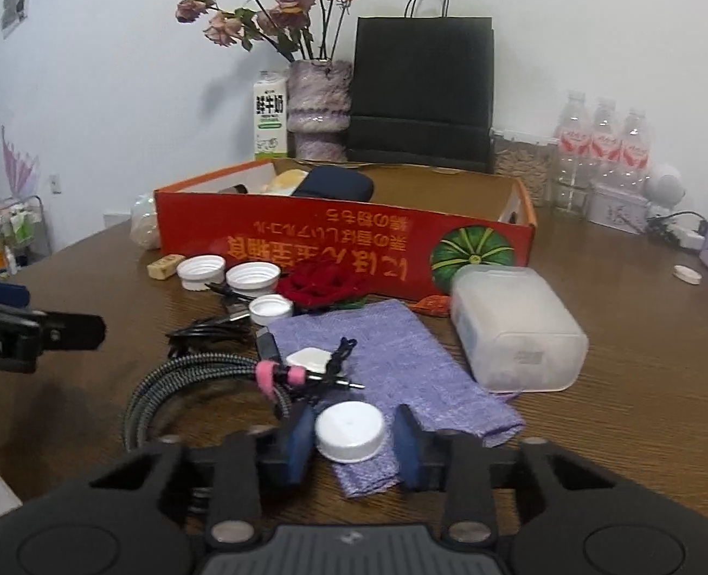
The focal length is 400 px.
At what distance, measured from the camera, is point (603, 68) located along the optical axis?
57.7 cm

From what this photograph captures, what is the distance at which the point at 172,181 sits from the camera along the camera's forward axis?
1087 millimetres

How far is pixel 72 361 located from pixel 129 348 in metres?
0.04

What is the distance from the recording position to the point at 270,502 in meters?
0.14

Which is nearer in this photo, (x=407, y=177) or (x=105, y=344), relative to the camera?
(x=105, y=344)

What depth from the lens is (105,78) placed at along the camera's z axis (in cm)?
103.3

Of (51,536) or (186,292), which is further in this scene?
(186,292)

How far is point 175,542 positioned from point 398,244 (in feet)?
0.84

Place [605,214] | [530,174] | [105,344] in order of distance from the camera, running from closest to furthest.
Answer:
[105,344], [605,214], [530,174]

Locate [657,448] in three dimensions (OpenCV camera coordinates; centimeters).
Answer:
(16.5, 8.3, 16.0)

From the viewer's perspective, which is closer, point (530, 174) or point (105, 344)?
point (105, 344)

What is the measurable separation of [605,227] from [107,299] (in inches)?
27.13

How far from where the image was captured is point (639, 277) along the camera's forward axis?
1.247 ft

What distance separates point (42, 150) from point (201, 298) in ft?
5.63

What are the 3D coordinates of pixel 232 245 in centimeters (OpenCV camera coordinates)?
(-10.4, -3.7, 33.6)

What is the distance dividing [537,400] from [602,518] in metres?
0.17

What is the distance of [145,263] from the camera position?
38.0 centimetres

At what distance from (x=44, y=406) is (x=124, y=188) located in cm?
123.0

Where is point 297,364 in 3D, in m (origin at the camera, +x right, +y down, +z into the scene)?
(-0.029, 0.040, 0.207)

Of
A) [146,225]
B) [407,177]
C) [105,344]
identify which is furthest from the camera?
[407,177]

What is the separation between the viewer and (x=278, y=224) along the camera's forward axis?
0.31m

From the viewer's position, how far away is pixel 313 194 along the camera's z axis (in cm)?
38.4

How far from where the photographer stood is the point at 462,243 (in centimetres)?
27.2
